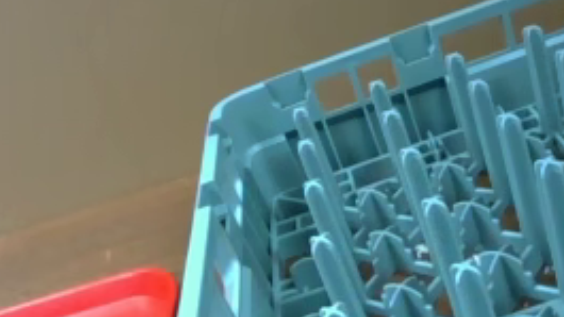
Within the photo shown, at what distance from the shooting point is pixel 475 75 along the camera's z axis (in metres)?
0.489

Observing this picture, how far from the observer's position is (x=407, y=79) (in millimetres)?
493

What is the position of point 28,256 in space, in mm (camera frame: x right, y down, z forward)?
(-224, 87, 633)

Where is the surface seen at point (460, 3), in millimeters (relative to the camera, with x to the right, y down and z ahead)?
(153, -132, 576)

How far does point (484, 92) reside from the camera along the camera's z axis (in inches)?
16.87

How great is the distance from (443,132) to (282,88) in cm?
12.5

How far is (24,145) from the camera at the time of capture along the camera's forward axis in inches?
25.84

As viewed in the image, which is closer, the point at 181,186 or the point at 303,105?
the point at 303,105

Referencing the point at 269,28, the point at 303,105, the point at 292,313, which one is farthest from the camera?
the point at 269,28

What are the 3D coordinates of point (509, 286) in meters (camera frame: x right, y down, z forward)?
(0.115, 0.064, 0.342)

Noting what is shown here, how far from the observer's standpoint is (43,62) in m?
0.618

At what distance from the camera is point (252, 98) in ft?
1.628

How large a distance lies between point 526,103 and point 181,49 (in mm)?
293

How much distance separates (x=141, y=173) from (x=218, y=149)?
25.8 centimetres

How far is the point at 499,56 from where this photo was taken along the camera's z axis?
0.487m

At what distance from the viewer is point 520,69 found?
48.8cm

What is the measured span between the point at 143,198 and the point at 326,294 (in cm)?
29.9

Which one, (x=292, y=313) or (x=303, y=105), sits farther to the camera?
(x=303, y=105)

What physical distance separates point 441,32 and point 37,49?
0.351 m

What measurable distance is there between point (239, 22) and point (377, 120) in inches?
6.42

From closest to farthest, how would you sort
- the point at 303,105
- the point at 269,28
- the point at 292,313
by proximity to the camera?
the point at 292,313, the point at 303,105, the point at 269,28

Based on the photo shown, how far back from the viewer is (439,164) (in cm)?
43.8
